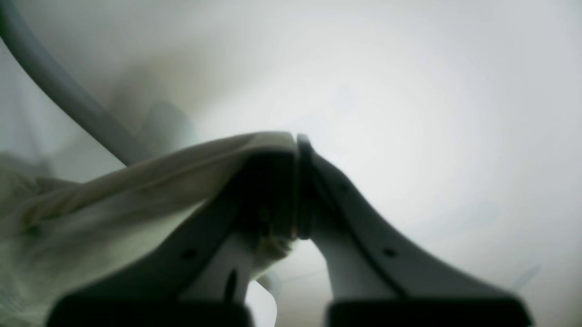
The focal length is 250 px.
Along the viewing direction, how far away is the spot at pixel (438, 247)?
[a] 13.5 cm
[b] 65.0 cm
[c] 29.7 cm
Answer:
b
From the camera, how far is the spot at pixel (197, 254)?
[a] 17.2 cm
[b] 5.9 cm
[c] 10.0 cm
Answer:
b
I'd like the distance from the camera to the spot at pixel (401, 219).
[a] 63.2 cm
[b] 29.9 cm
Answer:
a
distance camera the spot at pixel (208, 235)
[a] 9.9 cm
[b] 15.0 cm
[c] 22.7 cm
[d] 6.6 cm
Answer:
d
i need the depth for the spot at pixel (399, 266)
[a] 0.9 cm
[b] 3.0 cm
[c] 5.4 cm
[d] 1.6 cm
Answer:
c
